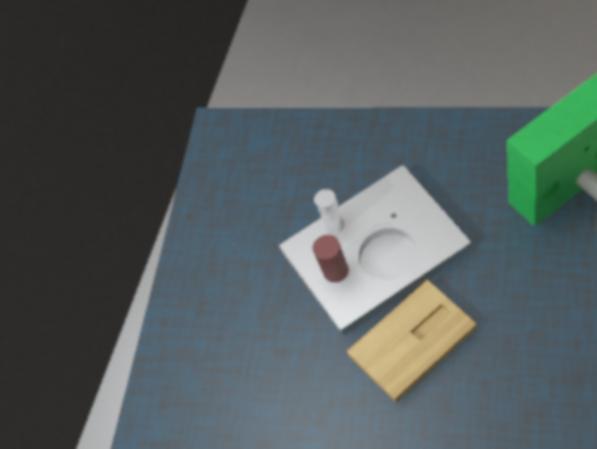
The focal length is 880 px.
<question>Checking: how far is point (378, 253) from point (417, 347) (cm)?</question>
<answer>9.0</answer>
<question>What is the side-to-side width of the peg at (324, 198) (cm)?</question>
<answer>1.6</answer>
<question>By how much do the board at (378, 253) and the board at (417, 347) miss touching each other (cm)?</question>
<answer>0.5</answer>
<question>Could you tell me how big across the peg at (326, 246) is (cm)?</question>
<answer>2.1</answer>
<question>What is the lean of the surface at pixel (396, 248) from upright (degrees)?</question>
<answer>90</answer>
